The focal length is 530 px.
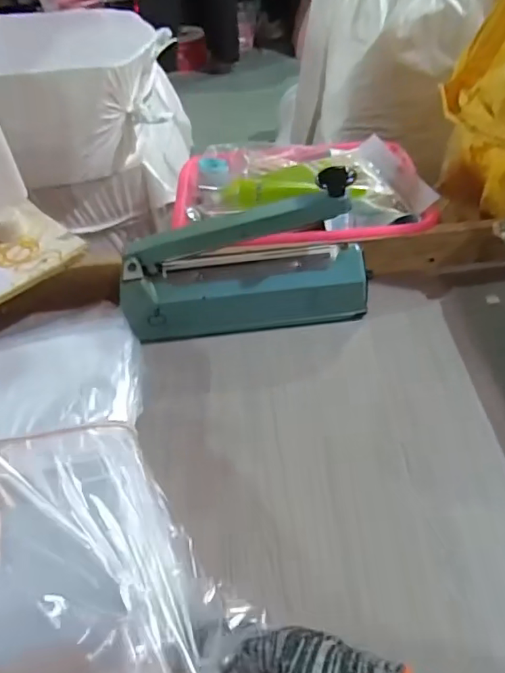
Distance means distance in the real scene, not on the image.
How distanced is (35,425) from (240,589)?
0.250m

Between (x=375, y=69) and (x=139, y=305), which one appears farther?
(x=375, y=69)

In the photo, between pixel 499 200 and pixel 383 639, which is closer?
pixel 383 639

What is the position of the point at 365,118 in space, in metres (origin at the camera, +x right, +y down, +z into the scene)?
(0.218, -0.421, 1.017)

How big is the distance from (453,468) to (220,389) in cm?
26.3

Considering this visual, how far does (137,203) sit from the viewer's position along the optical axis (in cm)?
100.3

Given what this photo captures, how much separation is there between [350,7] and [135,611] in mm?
1053

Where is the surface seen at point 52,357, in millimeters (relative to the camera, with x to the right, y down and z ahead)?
(-225, 24, 593)

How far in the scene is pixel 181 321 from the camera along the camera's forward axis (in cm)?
65.3

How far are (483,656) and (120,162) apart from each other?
2.946ft

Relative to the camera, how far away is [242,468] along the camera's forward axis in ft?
1.774

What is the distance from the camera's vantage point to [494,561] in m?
0.460

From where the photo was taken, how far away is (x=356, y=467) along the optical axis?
529mm

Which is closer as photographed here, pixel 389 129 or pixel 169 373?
pixel 169 373

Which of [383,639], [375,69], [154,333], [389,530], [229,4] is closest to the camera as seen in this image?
[383,639]

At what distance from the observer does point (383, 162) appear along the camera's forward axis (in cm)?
80.3

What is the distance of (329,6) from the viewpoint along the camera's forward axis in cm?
110.0

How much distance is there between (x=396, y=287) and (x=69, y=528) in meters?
0.492

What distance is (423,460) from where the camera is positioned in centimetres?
53.8

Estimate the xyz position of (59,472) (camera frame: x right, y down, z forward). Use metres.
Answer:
(-0.171, 0.120, 0.470)

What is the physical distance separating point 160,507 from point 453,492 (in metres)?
0.275

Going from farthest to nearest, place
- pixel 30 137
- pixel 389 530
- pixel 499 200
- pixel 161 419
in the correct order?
1. pixel 30 137
2. pixel 499 200
3. pixel 161 419
4. pixel 389 530

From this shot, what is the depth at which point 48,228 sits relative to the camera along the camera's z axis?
0.743 m
